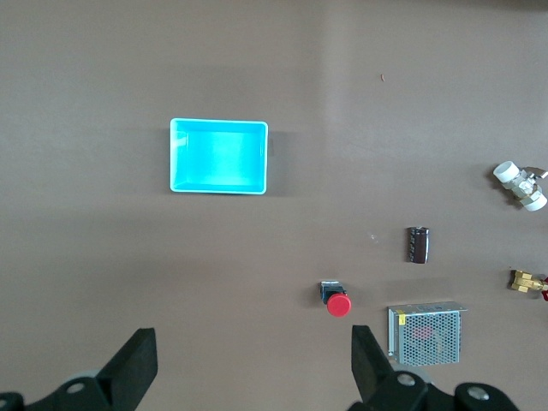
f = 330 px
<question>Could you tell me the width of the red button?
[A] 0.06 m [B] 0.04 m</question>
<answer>B</answer>
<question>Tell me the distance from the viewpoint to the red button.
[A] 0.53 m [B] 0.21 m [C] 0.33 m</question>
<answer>A</answer>
